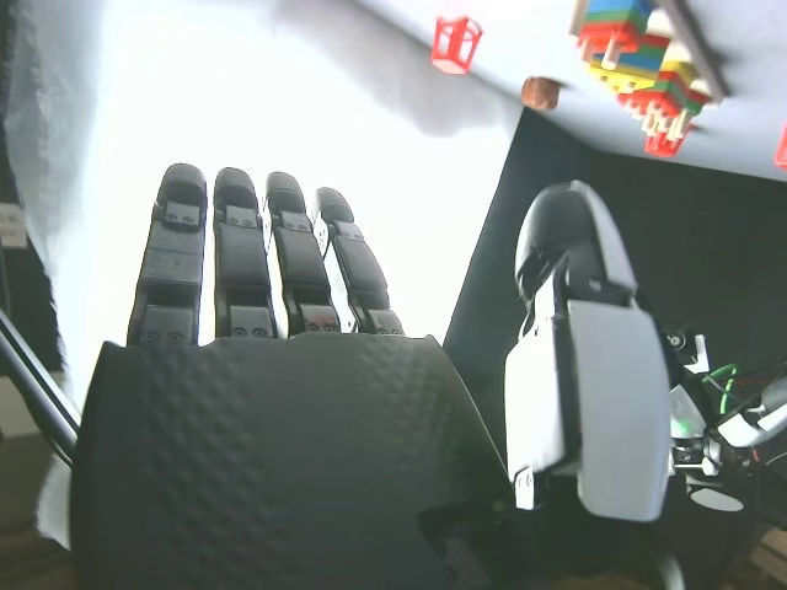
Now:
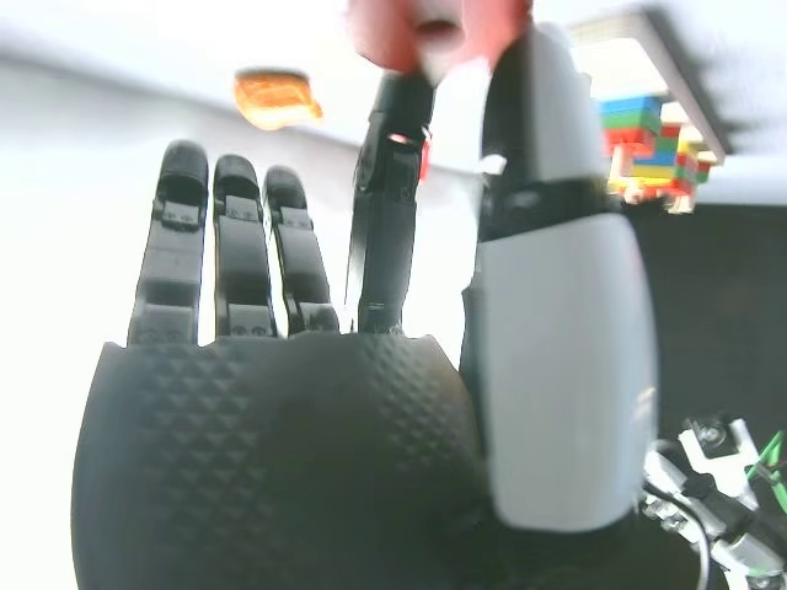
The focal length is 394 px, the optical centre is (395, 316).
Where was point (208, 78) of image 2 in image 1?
out of view
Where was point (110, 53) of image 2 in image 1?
out of view
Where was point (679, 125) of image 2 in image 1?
[667, 38]
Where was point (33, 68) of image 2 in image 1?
out of view
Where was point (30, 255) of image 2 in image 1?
[154, 59]
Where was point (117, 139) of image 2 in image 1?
out of view
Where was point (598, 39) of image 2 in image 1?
out of view
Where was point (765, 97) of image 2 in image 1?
[736, 24]
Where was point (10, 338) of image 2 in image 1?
[127, 123]
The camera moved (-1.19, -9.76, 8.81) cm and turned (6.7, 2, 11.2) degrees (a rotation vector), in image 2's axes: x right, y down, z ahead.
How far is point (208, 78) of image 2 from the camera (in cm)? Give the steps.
In image 1: out of view, so can't triangulate
Depth ≈ 23.2 cm
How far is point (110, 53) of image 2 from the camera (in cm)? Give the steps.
In image 1: out of view, so can't triangulate
Depth ≈ 20.0 cm
